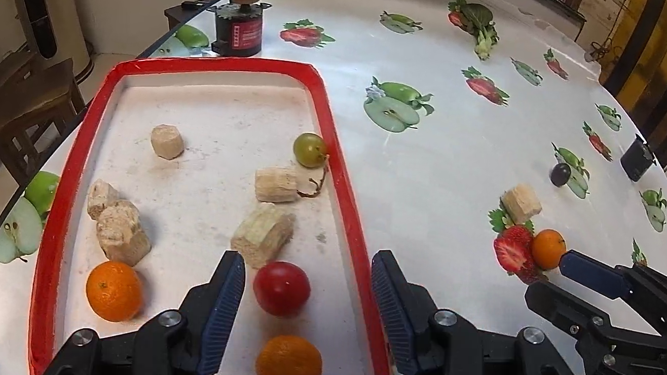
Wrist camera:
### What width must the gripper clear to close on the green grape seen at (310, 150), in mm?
26 mm

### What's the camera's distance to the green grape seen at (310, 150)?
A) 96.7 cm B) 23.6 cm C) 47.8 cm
B

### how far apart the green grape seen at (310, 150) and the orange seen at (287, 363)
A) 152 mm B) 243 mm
A

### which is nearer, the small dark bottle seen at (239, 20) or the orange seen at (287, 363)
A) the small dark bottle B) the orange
B

